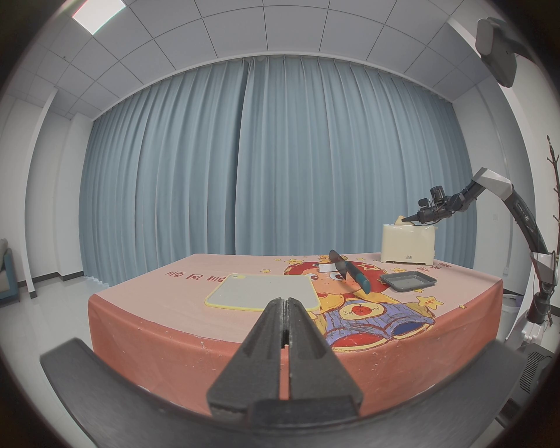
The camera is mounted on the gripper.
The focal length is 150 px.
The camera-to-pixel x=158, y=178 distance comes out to 1.2 m.
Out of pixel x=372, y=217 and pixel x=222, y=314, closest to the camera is pixel x=222, y=314.
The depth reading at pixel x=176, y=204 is 1.3 m.
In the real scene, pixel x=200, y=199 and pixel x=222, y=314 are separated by 1.2 m, point to point.
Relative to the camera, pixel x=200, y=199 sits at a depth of 1.2 m.
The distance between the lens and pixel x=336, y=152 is 1.2 m.
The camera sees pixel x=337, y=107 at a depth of 1.2 m.
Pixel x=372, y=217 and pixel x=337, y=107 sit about 1.1 m from each other.
